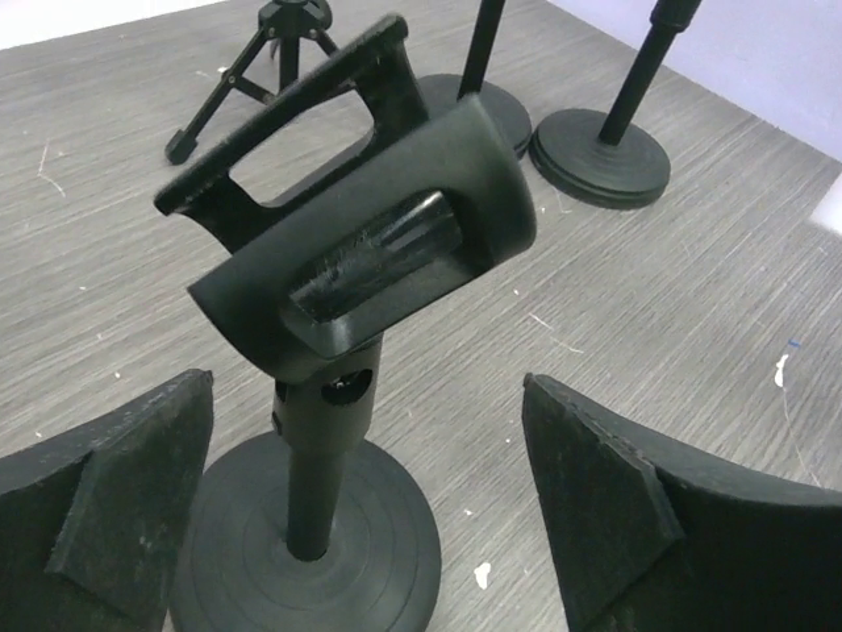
* **the black round-based stand at (616, 177) lateral offset from jaws:** 177 millimetres to the right
* **axial distance tip to the black round-based stand at (616, 177):** 263 millimetres
